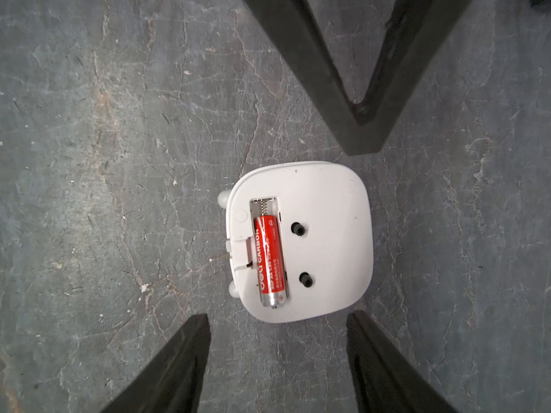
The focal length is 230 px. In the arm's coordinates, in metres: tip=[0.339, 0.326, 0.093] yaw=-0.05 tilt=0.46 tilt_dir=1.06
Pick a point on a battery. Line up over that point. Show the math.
Battery: at (272, 281)
Going straight down, the gripper lands at: (263, 287)
Error right in the image: about 0.005 m
Error up in the image: about 0.003 m
Image right, in the arm's axes = (cos(yaw), sin(yaw)) = (cos(-0.05), sin(-0.05)) = (0.999, -0.050)
Image up, in the arm's axes = (-sin(yaw), cos(yaw)) = (0.050, 0.999)
Move = error right * image right + error up * image up = 0.005 * (0.999, -0.050) + 0.003 * (0.050, 0.999) = (0.005, 0.003) m
Target = tip + move = (0.339, 0.326) + (0.005, 0.003) = (0.344, 0.329) m
Length of the move = sqrt(0.005^2 + 0.003^2) = 0.006 m
Lined up already (within 0.02 m)? 0.006 < 0.02, so yes
